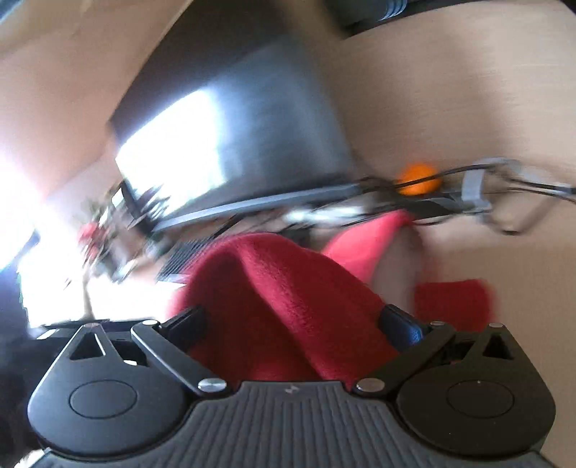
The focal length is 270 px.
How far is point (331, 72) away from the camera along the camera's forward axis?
0.333 metres

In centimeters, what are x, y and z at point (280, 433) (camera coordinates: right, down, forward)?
(-0.3, 3.6, 4.3)

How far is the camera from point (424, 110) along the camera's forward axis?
1.020ft

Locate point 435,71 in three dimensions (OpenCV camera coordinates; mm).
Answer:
(186, -237, 260)

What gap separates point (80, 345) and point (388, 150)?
0.436m

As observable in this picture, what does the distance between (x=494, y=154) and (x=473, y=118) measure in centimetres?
6.1

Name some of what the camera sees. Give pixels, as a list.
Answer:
- red garment [288, 288]

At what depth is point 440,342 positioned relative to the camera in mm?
74

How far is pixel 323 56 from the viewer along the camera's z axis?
1.041ft

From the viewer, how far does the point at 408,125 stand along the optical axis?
0.341 meters

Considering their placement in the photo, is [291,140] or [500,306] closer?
[500,306]

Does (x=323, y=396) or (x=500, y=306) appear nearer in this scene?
(x=323, y=396)

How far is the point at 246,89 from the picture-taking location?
0.318 m

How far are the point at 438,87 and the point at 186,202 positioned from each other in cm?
55.2

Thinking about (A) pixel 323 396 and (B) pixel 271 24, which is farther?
(B) pixel 271 24

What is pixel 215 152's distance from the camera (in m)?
0.433

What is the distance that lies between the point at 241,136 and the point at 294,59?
15.1 centimetres

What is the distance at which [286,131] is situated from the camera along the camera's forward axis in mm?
333
